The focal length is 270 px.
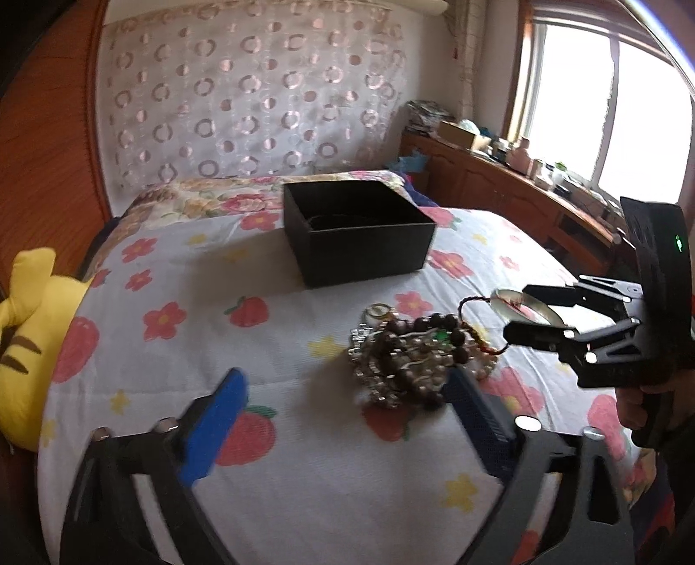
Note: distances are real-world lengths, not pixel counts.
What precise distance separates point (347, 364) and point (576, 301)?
0.204 meters

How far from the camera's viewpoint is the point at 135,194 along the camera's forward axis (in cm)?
146.9

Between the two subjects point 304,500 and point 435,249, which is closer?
point 304,500

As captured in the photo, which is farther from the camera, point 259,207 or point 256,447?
point 259,207

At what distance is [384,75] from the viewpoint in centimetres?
155.0

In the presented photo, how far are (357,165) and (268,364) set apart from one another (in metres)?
2.176

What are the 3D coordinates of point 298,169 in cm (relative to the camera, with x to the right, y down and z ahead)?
(-38.7, -99.9, 192.7)

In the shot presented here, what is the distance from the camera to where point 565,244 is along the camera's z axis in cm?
97.5

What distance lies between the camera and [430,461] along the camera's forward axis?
0.435 ft

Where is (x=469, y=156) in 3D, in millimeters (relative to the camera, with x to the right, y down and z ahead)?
(788, -897, 1423)

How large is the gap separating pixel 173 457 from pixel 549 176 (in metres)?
1.842

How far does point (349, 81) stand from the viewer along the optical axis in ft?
5.016

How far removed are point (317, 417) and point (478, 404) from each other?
0.101 metres

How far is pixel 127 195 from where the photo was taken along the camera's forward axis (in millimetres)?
1437

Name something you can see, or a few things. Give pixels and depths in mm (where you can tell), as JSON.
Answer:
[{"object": "patterned curtain", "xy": [243, 96], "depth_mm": 1377}, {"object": "black open box", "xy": [356, 230], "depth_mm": 213}, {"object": "yellow plush toy", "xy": [26, 343]}, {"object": "red cord", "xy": [474, 322]}, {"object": "wooden cabinet", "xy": [513, 196], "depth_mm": 1209}]

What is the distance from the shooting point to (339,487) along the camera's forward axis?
0.389 ft

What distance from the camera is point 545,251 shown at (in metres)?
0.379

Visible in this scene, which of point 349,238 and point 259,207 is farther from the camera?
point 259,207
